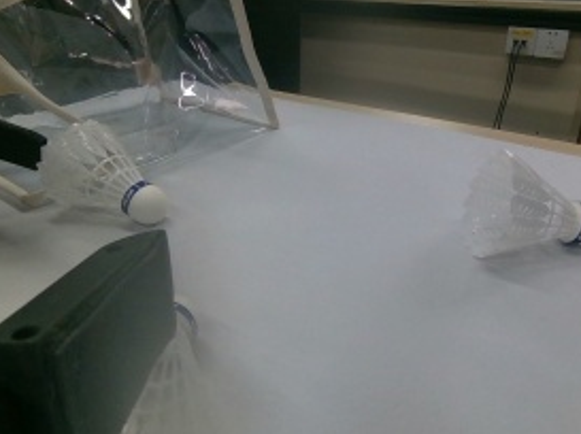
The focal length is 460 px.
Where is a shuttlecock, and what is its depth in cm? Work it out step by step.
Location: (92, 177)
Opposite edges: (76, 205), (129, 160)
Span in pixels = √((129 − 76)² + (205 − 160)²) = 70 px
Physical span ≈ 4.5 cm
Depth = focal length × physical span / span in pixels = 460 × 4.5 / 70 = 29.6 cm
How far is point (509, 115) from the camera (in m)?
1.490
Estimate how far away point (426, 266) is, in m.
0.261
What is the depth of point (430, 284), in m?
0.247
